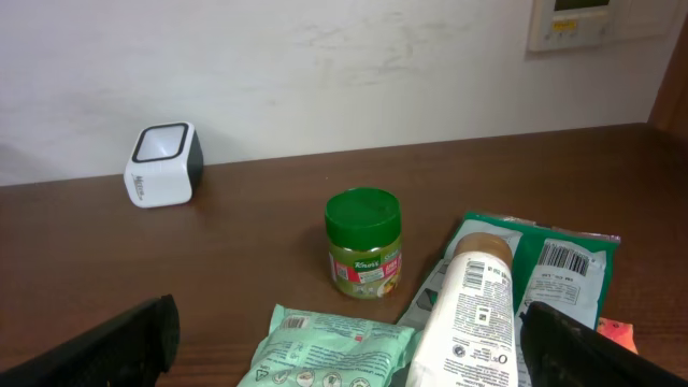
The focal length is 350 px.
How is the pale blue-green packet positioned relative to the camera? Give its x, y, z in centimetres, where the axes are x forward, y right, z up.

(24.2, -1.4, -11.0)

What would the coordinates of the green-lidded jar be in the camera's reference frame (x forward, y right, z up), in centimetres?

(29.4, 1.8, -1.6)

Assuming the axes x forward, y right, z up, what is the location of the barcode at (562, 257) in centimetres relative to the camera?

(30.0, 19.2, -5.6)

